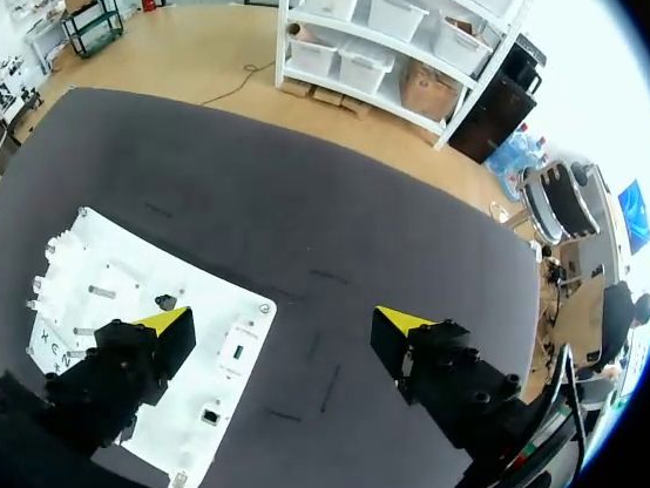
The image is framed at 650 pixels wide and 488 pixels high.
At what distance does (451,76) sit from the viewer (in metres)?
0.997

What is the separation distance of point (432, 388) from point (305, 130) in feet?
4.271

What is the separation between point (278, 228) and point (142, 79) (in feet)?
6.293

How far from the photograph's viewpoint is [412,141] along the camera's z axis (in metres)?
1.309

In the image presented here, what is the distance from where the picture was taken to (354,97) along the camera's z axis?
50.75 inches

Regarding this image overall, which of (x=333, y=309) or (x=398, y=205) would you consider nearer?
(x=333, y=309)

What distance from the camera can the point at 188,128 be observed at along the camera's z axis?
0.292 metres

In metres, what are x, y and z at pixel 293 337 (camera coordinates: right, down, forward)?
(-0.030, 0.096, 0.241)

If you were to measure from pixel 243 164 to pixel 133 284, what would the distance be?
0.198 meters

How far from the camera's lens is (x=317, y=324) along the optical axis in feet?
0.818

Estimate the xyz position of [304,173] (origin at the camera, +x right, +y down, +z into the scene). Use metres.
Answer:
(-0.025, -0.089, 0.304)

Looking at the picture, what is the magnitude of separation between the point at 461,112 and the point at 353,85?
615mm

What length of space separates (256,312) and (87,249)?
9.02 inches

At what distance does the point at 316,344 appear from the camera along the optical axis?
0.243 meters

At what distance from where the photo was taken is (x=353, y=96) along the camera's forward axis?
1.210m

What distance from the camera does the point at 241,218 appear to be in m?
0.268

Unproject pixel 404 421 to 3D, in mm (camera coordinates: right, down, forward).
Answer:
(101, 213, 230)

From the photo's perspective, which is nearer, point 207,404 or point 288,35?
point 207,404

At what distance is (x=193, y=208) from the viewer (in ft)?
0.851

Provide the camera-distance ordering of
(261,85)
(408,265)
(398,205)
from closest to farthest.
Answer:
1. (408,265)
2. (398,205)
3. (261,85)

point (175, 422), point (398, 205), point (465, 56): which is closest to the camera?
point (175, 422)

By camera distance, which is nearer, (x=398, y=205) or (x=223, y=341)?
(x=223, y=341)

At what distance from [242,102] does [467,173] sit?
1415 mm
